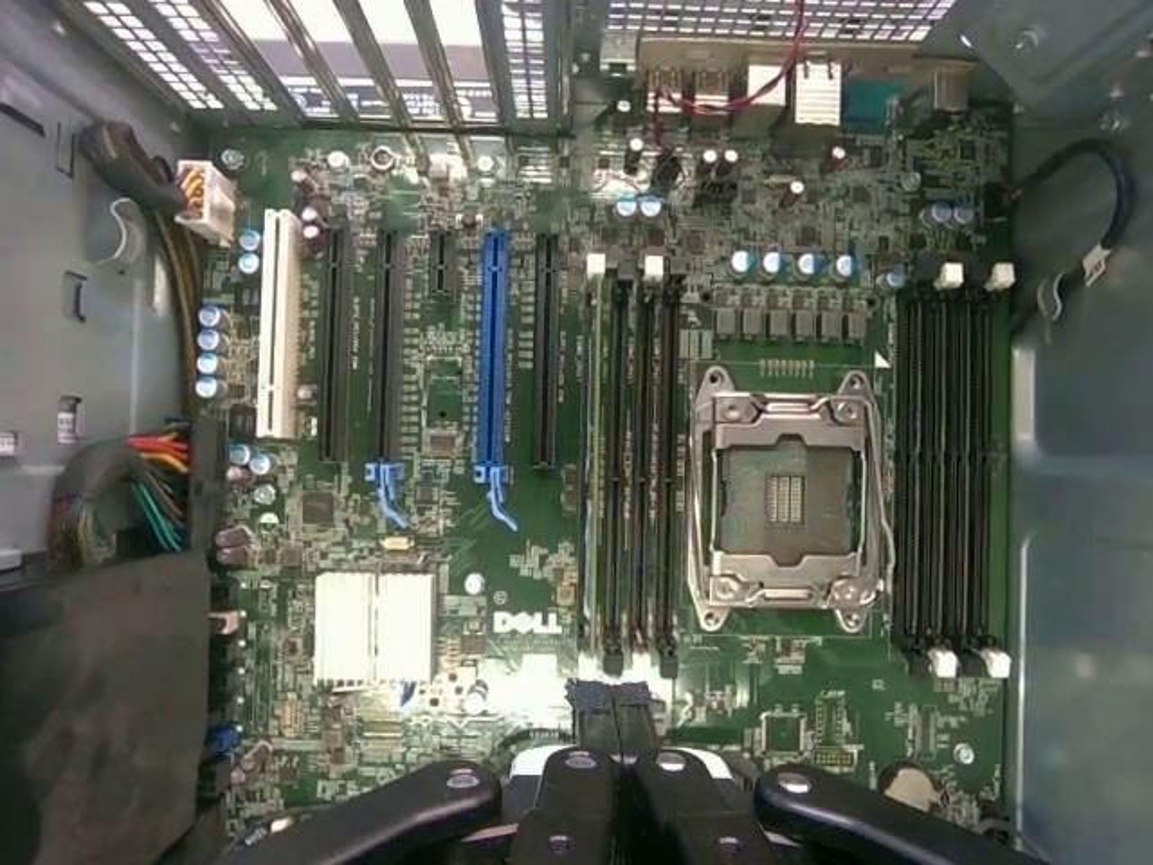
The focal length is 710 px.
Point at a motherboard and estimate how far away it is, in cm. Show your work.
Location: (602, 404)
Endpoints: (231, 465), (1004, 463)
Size in pixels = sqrt((1004 - 231)**2 + (465 - 463)**2) = 773 px
Real size ~ 30.8 cm
Distance = focal length * real size / size in pixels = 710 * 30.8 / 773 = 28.3 cm
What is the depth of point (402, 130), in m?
0.285
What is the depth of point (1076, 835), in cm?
24.8
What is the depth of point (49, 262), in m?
0.211
